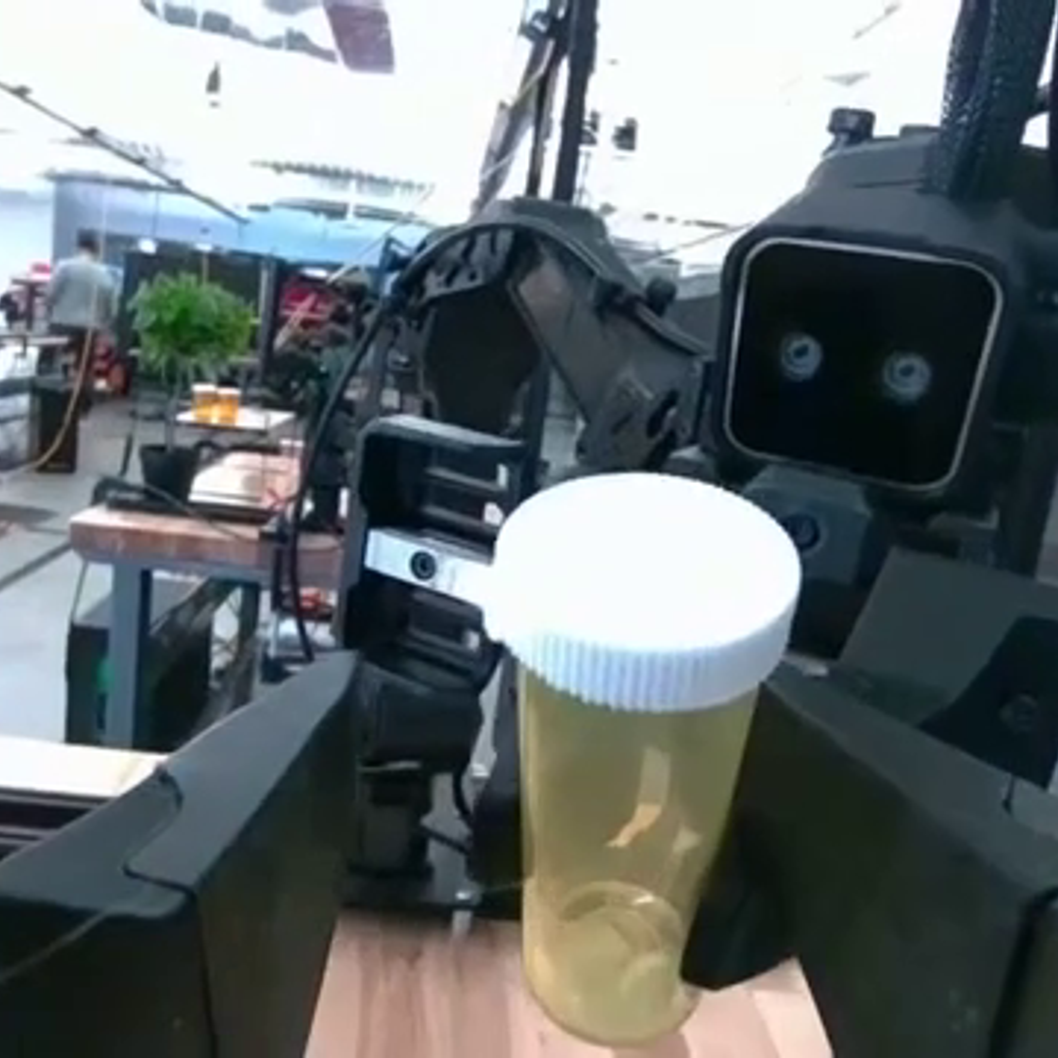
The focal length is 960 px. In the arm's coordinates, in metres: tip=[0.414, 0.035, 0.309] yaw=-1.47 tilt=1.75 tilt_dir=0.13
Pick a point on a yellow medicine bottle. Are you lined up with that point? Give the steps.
Yellow medicine bottle: pixel (627, 809)
Where the gripper would land, going straight down: (536, 941)
Gap right in the image: about 0.005 m
Gap up in the image: about -0.019 m, after correcting for the viewing angle (in raw pixels, the point is above the landing spot)
Image right, in the arm's axes = (cos(yaw), sin(yaw)) = (cos(-1.47), sin(-1.47)) = (0.101, -0.995)
Image up, in the arm's axes = (-sin(yaw), cos(yaw)) = (0.995, 0.101)
Move = gap right * image right + gap up * image up = 0.005 * (0.101, -0.995) + (-0.019) * (0.995, 0.101) = (-0.018, -0.007) m
New position = tip + move = (0.414, 0.035) + (-0.018, -0.007) = (0.396, 0.028) m
Length of the move = sqrt((-0.018)^2 + (-0.007)^2) = 0.019 m
Lined up (within 0.02 m)? 0.019 < 0.02, so yes
